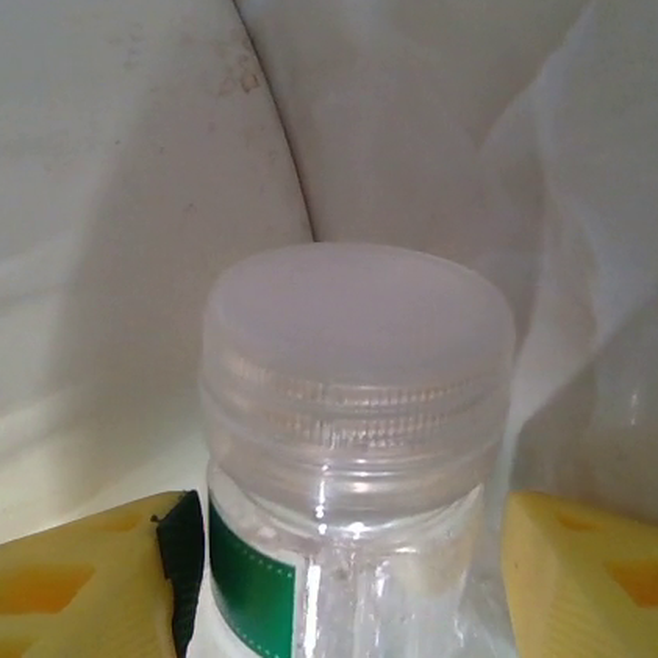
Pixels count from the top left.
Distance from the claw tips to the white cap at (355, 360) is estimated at 0.031 metres.
